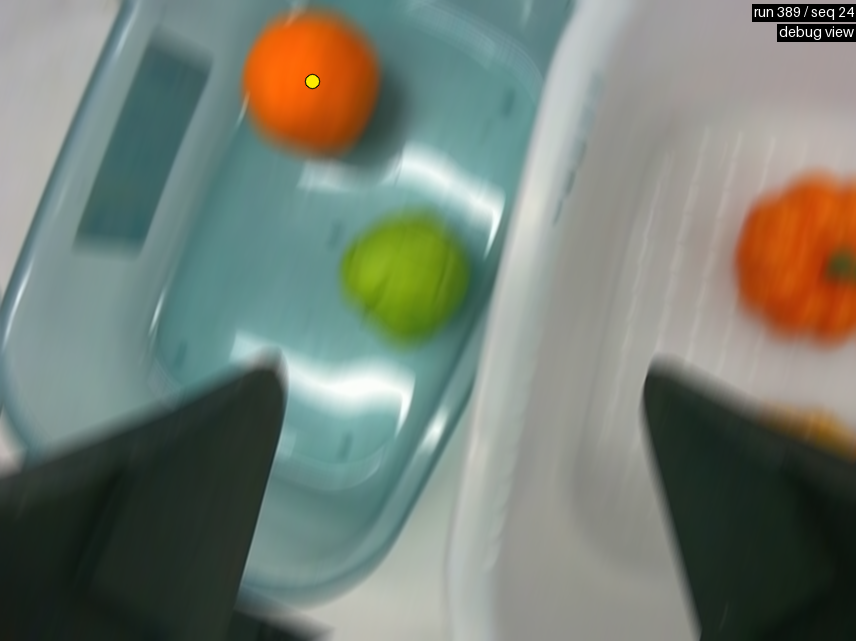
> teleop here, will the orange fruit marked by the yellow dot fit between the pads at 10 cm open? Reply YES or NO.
YES
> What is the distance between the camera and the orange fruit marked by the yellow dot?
From the look of it, the orange fruit marked by the yellow dot is 31.4 cm from the camera.
